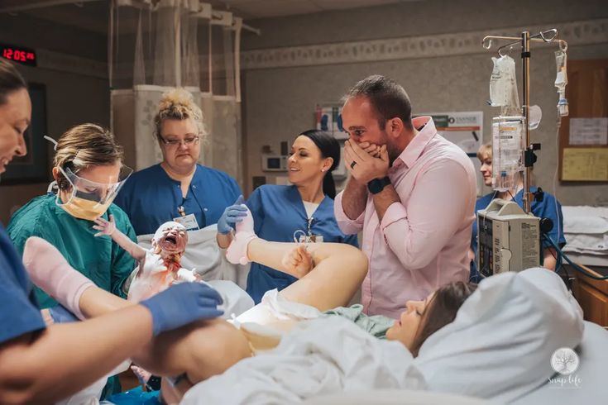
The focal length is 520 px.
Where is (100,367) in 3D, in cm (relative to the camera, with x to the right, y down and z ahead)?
(-31, 25, 80)

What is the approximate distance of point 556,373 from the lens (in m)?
1.12

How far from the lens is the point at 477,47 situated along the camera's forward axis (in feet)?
12.9

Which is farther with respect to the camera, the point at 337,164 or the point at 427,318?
the point at 337,164

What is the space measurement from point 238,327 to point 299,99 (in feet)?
11.6

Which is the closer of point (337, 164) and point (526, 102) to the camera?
point (526, 102)

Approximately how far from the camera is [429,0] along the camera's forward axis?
13.3ft

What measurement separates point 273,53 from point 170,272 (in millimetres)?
3442

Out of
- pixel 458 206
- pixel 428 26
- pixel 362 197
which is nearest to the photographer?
pixel 458 206

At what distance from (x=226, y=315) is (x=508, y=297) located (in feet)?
2.21

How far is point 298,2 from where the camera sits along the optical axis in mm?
4094

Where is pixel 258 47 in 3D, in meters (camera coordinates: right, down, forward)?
(-0.40, -1.36, 4.59)

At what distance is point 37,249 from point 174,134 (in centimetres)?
126

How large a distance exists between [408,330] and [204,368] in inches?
18.8

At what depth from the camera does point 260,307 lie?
4.39 ft

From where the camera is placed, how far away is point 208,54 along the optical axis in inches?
140

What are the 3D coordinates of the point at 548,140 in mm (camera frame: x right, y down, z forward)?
(1802, -460, 3848)

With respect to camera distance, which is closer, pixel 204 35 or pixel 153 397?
pixel 153 397

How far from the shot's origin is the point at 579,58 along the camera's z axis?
12.3 feet

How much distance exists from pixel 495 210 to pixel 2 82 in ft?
4.36

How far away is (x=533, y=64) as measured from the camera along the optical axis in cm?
381

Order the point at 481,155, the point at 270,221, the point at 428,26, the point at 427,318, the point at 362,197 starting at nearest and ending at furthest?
the point at 427,318, the point at 362,197, the point at 270,221, the point at 481,155, the point at 428,26

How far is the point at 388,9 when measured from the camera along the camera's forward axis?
419cm
